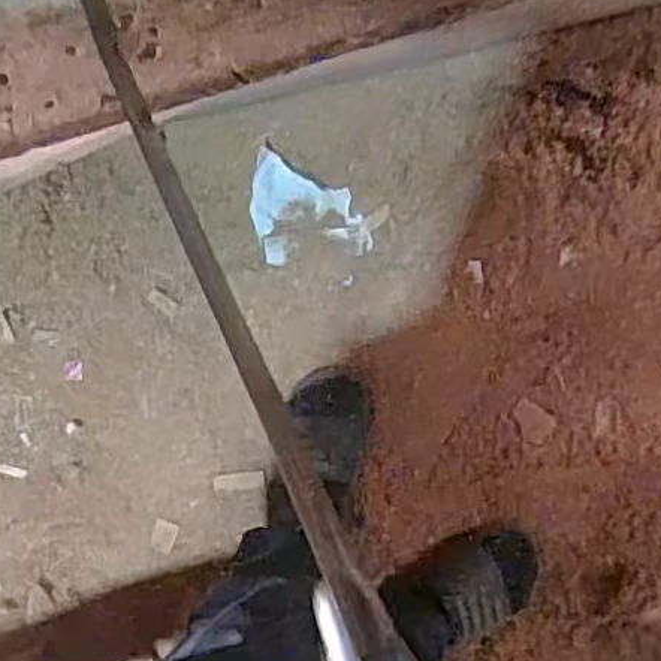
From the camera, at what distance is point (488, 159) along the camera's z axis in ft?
3.384

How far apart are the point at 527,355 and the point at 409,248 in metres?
0.198

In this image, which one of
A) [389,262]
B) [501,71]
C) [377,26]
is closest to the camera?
[377,26]

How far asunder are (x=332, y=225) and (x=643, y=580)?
578 mm

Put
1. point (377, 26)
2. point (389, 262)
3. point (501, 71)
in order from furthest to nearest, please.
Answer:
point (389, 262) > point (501, 71) > point (377, 26)

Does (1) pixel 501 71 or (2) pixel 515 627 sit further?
(2) pixel 515 627

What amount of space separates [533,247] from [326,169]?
0.266m

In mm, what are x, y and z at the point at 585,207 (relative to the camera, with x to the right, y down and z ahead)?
(300, -145, 1057)

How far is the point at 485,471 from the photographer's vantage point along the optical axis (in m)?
1.109

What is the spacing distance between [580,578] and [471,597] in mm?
136

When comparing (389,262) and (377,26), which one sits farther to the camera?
(389,262)

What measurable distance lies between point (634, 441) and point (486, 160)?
0.388 meters

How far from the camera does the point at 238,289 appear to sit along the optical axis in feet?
3.566

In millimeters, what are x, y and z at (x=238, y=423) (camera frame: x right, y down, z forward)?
(-119, 120, 1105)

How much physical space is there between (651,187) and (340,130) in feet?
1.201

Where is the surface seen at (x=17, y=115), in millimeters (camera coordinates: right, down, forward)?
(-126, -86, 343)

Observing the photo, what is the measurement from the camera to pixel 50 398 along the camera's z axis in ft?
3.589

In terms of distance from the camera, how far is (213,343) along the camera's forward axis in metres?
1.086

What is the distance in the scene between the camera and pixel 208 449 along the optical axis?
3.663ft

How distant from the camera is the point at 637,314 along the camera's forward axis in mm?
1072

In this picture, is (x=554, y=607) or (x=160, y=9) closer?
(x=160, y=9)

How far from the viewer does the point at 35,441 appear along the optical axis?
3.603 feet

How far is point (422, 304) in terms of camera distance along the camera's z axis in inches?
43.14
